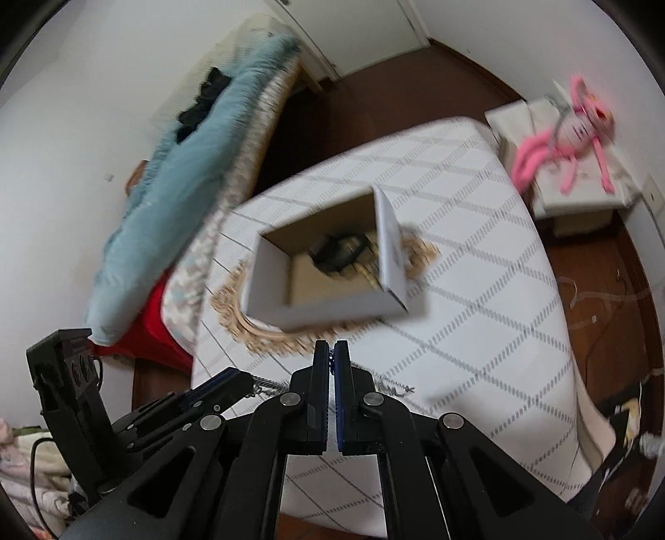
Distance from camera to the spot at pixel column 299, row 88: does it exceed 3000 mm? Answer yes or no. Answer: No
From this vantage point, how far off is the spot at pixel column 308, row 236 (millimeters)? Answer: Somewhere near 332 mm.
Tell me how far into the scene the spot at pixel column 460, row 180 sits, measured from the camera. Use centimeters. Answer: It's roughly 28.1 cm from the lens.
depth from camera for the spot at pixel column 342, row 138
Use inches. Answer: About 47.9 in from the camera.
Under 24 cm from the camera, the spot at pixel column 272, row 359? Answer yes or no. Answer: No
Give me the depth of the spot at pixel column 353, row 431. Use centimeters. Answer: Around 6.8 cm.
